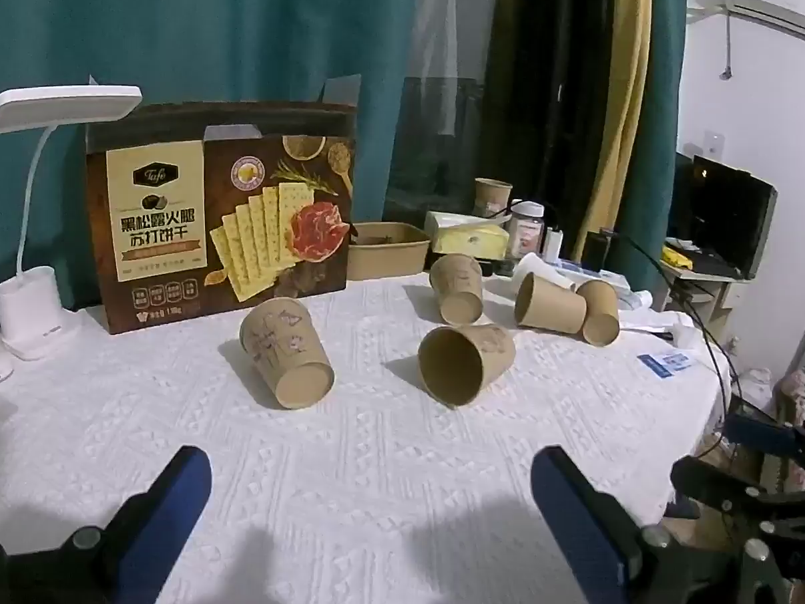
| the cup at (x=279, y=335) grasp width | 6.0 cm |
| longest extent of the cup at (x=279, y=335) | 10.1 cm |
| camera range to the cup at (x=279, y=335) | 34.7 cm |
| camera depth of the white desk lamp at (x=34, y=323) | 36.7 cm |
